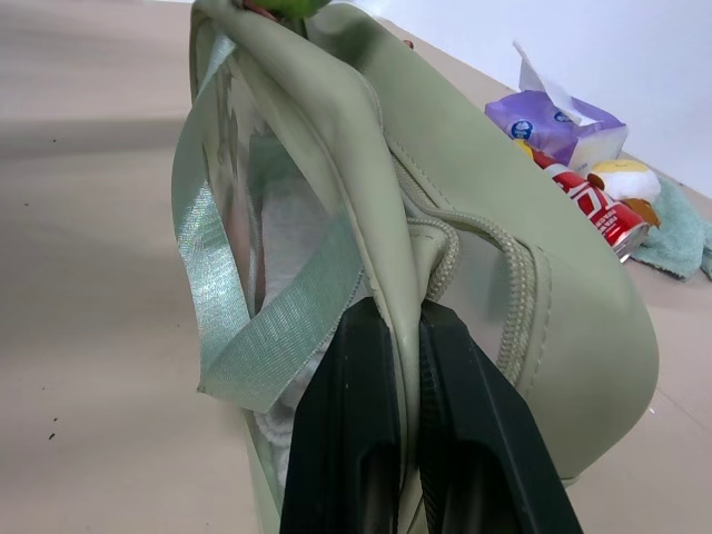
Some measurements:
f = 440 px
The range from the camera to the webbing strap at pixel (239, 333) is 13.2 cm.
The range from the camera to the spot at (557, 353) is 8.7 cm.
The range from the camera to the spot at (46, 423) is 19.6 cm.
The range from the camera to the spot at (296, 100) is 12.6 cm.
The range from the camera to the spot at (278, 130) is 13.4 cm.
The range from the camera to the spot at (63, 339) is 22.9 cm.
